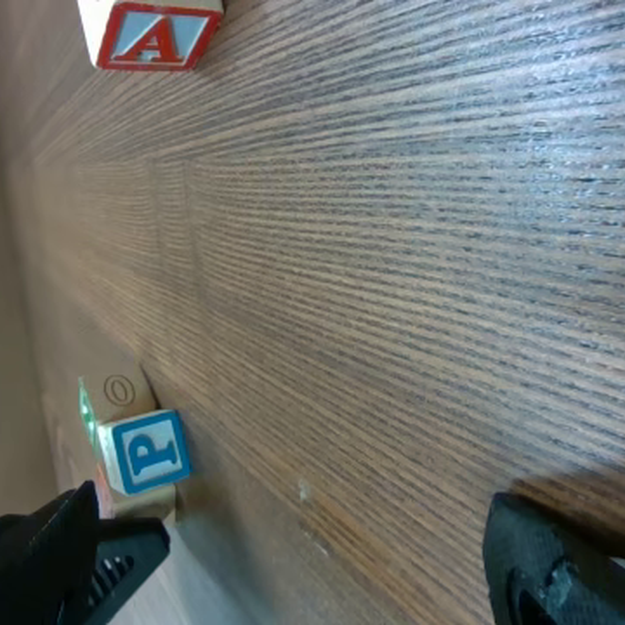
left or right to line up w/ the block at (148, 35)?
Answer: Compared with the jaws, the block at (148, 35) is off to the left.
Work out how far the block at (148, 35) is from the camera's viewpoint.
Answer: The block at (148, 35) has a depth from the camera of 15cm.
